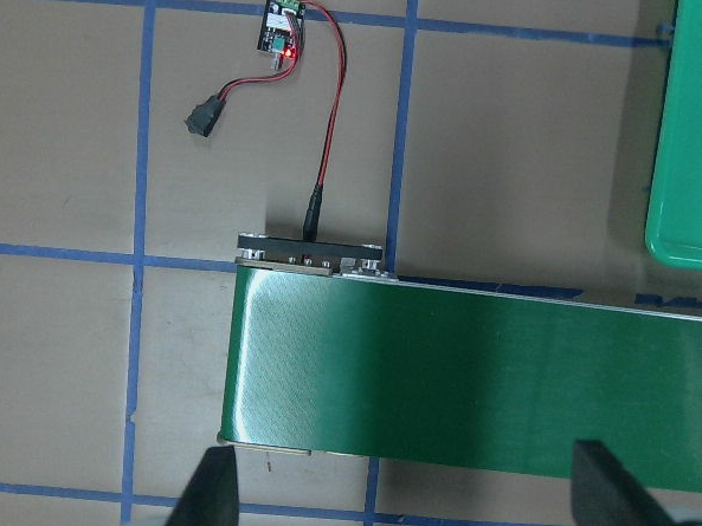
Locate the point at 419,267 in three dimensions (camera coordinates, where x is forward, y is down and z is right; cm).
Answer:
(52.5, 0.5, 6.6)

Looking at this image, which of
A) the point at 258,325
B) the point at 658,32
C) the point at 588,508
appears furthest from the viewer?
the point at 658,32

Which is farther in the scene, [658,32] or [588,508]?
[658,32]

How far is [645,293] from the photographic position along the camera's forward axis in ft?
1.720

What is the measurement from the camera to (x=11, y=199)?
0.523 metres

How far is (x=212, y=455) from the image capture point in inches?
5.54

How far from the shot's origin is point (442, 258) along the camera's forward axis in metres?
0.524

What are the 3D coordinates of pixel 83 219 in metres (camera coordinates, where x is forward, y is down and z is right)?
(0.524, -0.042, -0.254)

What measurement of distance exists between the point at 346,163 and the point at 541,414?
0.281 metres

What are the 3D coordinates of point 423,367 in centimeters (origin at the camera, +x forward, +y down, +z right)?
(45.7, 8.7, 6.0)

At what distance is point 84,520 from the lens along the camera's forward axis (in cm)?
55.2

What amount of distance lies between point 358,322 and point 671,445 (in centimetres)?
28.6

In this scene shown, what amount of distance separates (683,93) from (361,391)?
400 millimetres

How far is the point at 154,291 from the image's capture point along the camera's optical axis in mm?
529

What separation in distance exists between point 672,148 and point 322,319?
0.351 metres

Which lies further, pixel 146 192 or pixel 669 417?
pixel 146 192

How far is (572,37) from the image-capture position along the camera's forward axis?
50.3 centimetres

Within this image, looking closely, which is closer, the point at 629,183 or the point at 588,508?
the point at 588,508

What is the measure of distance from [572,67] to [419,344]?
29.4 centimetres

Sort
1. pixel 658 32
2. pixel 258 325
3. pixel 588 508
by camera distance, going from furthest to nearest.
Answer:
1. pixel 658 32
2. pixel 258 325
3. pixel 588 508

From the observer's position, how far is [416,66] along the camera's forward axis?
507mm

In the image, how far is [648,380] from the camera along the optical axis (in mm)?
457

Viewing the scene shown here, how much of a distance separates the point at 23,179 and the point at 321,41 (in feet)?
1.015
